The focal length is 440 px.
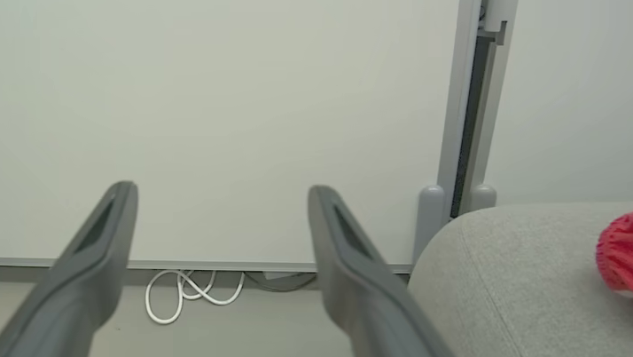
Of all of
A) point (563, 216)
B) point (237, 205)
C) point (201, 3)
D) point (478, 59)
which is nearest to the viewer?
point (563, 216)

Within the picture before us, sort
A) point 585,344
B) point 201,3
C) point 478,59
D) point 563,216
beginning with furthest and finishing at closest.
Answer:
point 478,59
point 201,3
point 563,216
point 585,344

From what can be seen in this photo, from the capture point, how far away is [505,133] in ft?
2.429

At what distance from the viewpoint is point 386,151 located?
29.22 inches

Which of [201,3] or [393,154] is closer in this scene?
[201,3]

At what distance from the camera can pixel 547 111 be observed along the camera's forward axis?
726 millimetres

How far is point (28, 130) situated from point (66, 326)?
0.789m

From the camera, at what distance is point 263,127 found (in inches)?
28.02

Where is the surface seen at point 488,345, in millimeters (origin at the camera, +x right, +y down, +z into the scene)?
(125, 124, 354)

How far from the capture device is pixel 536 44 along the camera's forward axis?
2.235ft

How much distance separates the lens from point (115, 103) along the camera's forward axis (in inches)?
26.70

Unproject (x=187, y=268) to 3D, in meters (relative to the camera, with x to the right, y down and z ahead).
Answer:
(-0.253, 0.178, 0.825)

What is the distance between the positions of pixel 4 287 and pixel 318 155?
2.421 ft

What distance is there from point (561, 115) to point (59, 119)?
80.7 centimetres

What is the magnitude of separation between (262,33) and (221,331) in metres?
0.519

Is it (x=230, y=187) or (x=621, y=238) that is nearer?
(x=621, y=238)

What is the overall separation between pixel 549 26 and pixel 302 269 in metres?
0.545

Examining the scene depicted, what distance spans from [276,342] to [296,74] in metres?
0.455

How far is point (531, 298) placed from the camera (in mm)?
367

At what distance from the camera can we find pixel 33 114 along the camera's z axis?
2.214ft

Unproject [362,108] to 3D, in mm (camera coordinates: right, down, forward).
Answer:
(67, -109, 709)

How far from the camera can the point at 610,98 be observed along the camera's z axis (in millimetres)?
720

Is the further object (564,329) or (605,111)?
(605,111)
